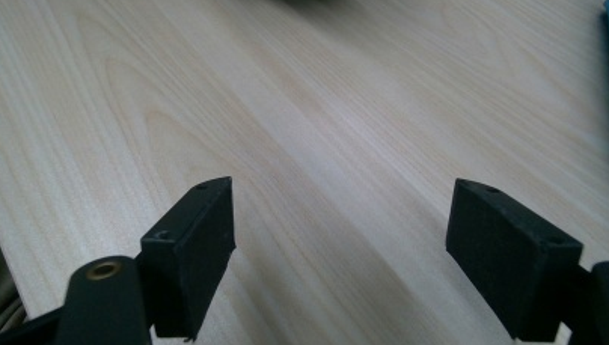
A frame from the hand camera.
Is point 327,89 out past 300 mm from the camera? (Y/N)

N.

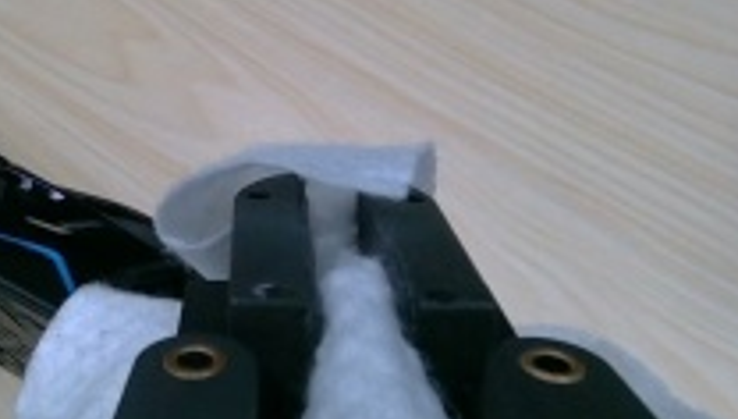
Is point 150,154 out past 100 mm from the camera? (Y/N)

Y.

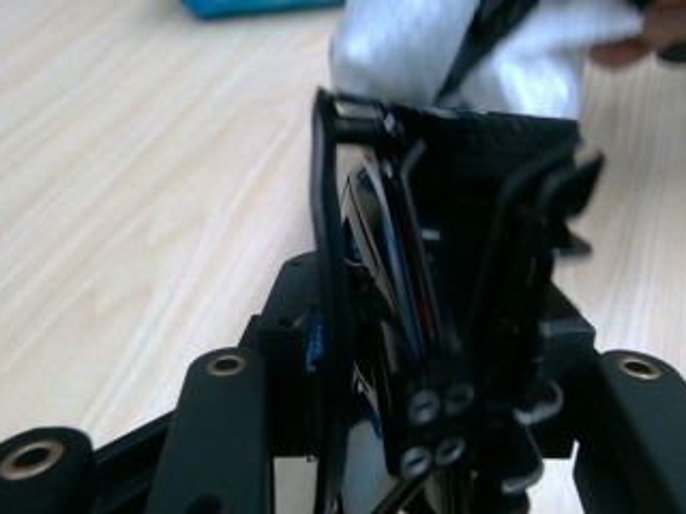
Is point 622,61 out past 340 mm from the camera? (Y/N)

N.

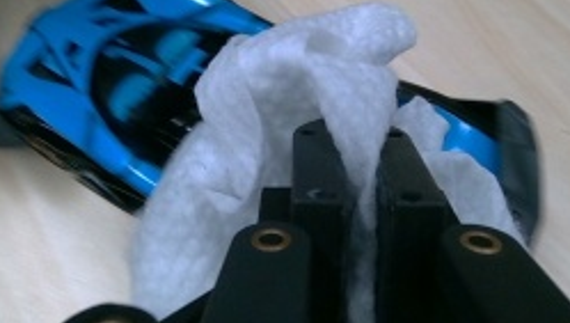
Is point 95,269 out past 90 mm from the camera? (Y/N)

Y.

